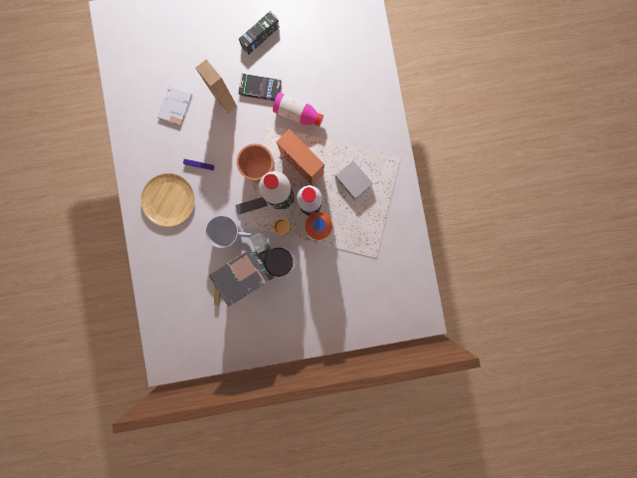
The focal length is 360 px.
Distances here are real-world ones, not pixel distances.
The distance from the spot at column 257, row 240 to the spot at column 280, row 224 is 9.3cm.
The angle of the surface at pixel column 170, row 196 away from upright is 90°.
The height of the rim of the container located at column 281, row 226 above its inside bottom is 3.6cm.
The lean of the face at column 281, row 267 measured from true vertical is 89°.
